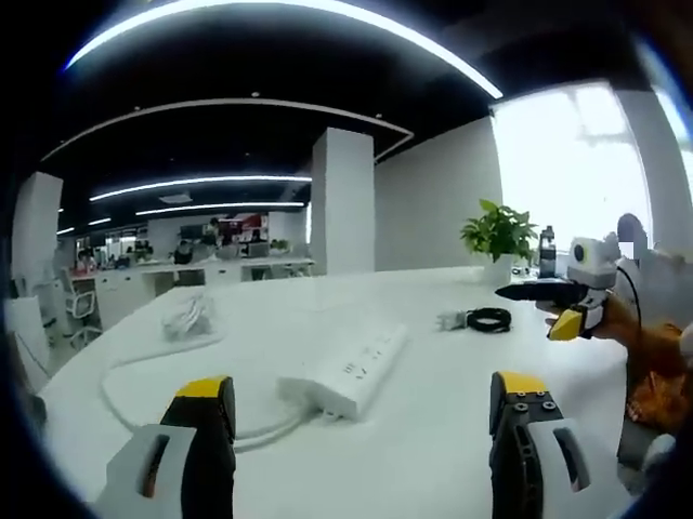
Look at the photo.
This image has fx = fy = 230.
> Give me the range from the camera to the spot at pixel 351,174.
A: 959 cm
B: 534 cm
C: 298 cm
C
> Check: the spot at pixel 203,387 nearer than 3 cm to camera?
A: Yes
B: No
B
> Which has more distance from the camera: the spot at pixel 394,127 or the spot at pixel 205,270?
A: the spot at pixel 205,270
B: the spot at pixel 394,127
B
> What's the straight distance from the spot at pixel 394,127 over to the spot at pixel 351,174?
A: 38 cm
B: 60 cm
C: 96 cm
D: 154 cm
C
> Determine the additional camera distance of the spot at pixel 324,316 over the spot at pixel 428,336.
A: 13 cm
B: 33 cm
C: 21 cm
A
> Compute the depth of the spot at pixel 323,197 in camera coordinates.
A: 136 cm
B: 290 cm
B
